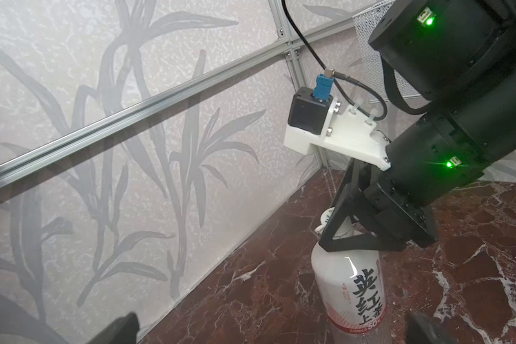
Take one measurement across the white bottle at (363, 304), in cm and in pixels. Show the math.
Real size ≈ 6.9 cm
Edge pixels: (326, 310), (386, 301)
Size in the image = √((386 - 326)² + (310 - 301)²) = 61 px
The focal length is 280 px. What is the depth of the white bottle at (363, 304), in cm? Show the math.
Distance from the camera = focal length · real size / size in the image = 280 · 6.9 / 61 = 31.7 cm
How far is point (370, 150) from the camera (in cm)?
23.3
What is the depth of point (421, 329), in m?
0.08
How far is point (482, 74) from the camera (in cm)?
18.1
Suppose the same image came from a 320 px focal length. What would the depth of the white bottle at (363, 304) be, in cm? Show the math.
Distance from the camera = focal length · real size / size in the image = 320 · 6.9 / 61 = 36.2 cm
